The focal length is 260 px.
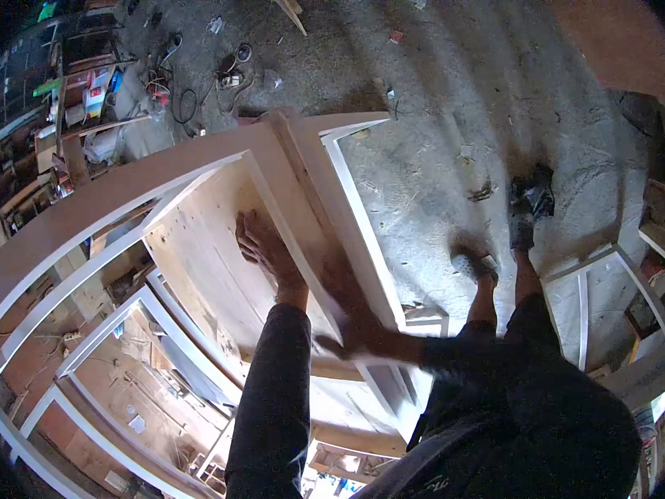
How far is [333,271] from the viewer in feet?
1.268

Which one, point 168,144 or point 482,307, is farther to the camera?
point 168,144

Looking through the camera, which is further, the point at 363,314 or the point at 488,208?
the point at 488,208

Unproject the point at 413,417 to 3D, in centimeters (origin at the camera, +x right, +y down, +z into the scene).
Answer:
(22.2, 47.3, 57.8)

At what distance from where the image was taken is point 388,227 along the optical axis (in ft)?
4.014

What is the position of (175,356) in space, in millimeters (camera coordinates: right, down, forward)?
(-1003, 676, 1296)

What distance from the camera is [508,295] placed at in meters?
1.084

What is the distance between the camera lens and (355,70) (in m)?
0.906

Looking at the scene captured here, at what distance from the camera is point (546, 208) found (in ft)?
2.660

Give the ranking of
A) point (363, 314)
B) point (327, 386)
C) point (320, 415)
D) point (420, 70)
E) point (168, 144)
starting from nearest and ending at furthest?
point (363, 314), point (327, 386), point (420, 70), point (320, 415), point (168, 144)

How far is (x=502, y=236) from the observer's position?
99.2cm

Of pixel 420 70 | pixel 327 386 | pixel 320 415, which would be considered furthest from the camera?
pixel 320 415

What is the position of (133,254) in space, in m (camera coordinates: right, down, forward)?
(-2.028, 0.043, 2.022)

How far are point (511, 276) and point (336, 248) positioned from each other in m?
1.098

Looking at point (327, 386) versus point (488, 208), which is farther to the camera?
point (488, 208)

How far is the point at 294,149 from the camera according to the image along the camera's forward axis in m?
0.352

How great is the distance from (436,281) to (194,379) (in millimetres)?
1619

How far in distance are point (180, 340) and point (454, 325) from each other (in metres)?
1.492

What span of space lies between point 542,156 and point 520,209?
265mm

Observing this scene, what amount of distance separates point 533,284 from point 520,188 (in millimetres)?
405

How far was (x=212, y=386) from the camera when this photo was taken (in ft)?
4.135

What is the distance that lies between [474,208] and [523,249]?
300 millimetres

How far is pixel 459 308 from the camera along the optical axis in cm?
126.9
